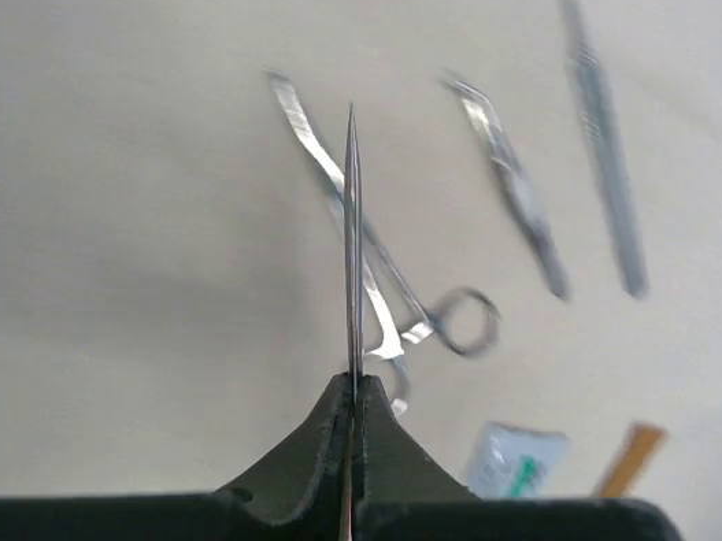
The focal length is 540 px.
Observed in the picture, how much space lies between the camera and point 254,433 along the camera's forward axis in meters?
0.193

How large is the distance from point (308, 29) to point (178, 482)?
15.8 centimetres

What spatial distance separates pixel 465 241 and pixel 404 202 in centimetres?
2.9

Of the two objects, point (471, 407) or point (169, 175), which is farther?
point (471, 407)

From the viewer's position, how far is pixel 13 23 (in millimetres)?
136

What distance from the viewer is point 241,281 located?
0.174m

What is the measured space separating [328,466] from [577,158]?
0.519 feet

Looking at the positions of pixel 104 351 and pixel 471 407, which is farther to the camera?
pixel 471 407

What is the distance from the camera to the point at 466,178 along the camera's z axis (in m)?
0.185

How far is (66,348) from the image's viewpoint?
0.541 ft

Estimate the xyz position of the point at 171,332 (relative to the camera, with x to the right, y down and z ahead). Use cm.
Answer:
(-6.0, 2.0, 17.3)

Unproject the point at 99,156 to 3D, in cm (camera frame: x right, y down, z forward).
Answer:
(-7.2, -3.1, 15.1)

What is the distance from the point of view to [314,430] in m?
0.100

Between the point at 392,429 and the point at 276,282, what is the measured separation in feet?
0.288

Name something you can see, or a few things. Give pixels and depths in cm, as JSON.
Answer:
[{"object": "scissors", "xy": [414, 310], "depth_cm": 19.6}, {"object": "thin pointed metal instrument", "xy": [351, 234], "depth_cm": 18.0}]

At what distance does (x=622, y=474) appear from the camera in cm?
26.5

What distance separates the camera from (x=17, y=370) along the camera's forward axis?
16.3cm

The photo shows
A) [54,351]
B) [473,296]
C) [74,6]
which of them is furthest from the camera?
[473,296]
